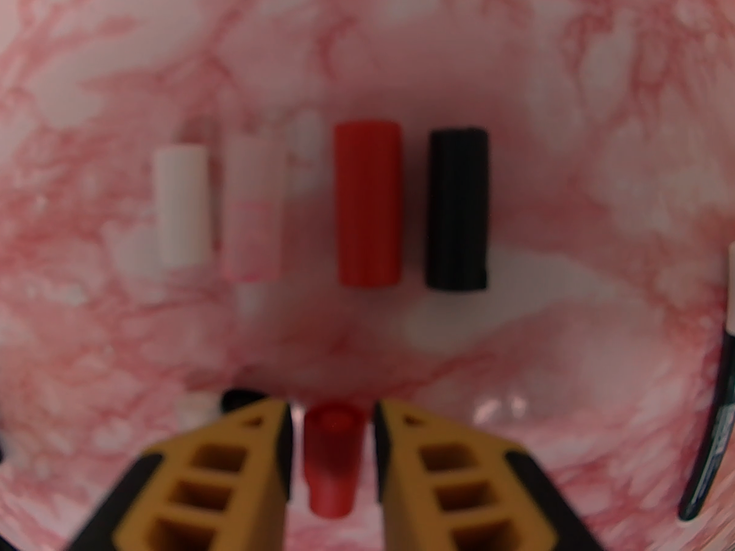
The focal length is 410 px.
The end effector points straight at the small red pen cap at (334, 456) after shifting 0.2 cm left and 1.7 cm down.
